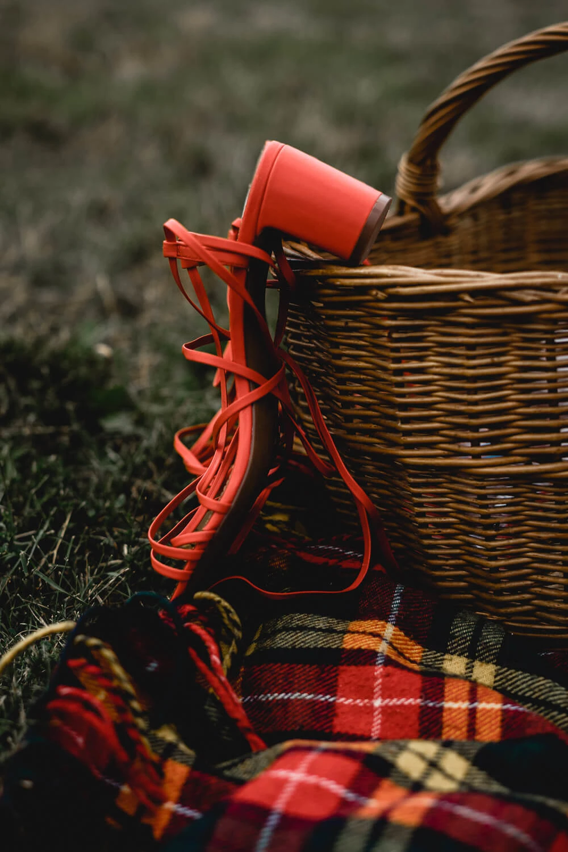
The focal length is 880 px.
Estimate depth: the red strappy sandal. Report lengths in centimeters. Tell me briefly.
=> Around 47 cm.
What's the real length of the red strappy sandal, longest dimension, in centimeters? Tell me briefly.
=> That's around 23 cm.
